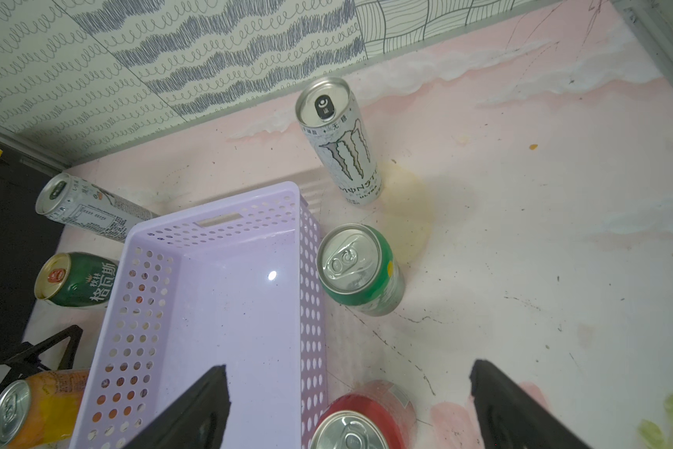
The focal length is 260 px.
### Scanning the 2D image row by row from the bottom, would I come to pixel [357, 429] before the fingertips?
Yes.

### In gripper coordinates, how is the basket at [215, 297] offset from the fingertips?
Left: 19.0 centimeters, down: 15.9 centimeters, forward: 22.6 centimeters.

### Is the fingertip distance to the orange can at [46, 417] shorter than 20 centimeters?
No.

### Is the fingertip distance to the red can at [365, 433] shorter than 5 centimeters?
No.

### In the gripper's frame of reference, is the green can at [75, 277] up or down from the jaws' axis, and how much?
Down: 10.2 centimeters.

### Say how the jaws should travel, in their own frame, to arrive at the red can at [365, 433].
Right: 1.0 centimeters, down: 9.3 centimeters, forward: 3.0 centimeters.

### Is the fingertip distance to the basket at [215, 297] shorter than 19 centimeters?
No.

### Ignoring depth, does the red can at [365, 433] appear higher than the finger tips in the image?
No.

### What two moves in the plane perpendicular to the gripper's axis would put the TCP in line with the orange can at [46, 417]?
Left: 31.7 centimeters, down: 19.9 centimeters.

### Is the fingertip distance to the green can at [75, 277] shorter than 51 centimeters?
Yes.

